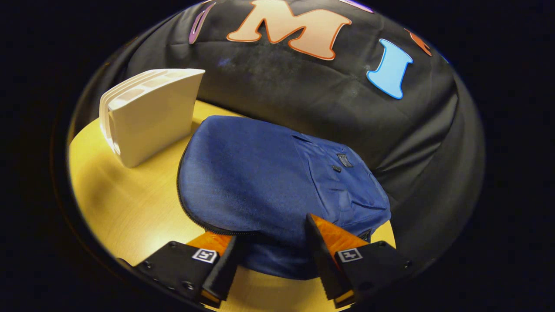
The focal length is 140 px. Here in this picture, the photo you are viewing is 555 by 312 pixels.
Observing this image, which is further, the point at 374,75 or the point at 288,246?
the point at 374,75

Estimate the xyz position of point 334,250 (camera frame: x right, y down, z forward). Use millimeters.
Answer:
(40, 74, 70)

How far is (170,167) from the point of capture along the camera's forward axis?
0.217m

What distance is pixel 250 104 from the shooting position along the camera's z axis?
1.621ft

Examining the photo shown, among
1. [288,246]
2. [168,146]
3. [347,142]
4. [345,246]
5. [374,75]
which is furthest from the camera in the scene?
[347,142]

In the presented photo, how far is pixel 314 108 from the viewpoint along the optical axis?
0.448 metres

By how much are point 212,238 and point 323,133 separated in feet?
1.621

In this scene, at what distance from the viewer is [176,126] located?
26.7 centimetres

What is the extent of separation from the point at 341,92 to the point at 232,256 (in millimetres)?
518

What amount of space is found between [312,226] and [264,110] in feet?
1.556

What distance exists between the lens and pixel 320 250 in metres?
0.077

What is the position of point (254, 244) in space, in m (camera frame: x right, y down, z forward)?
(-0.022, 0.094, 0.105)

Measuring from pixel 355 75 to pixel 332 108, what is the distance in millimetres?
166

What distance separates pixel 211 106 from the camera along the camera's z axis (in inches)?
19.56

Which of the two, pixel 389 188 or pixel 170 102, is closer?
pixel 170 102

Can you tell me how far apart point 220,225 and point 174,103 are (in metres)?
0.284

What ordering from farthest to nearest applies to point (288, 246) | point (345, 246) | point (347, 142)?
point (347, 142) → point (288, 246) → point (345, 246)

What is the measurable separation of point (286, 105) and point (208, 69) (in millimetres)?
374

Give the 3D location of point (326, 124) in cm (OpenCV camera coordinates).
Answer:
(17.7, -12.9, 47.0)

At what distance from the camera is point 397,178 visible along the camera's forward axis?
0.501 m

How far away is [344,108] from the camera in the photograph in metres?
0.418

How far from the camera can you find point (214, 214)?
108 mm

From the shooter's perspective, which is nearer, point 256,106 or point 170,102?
point 170,102
